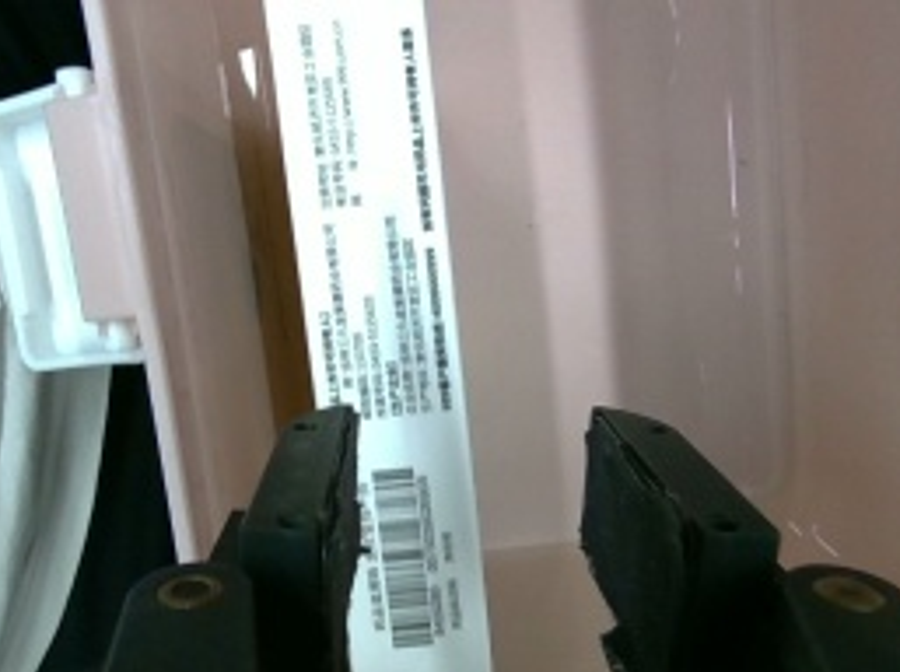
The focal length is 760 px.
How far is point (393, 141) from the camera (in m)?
0.14
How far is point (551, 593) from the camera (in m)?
0.21
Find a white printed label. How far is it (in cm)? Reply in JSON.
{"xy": [383, 264], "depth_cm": 14.2}
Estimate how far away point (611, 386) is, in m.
0.24
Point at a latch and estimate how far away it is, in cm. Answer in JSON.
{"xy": [40, 246], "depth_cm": 13.5}
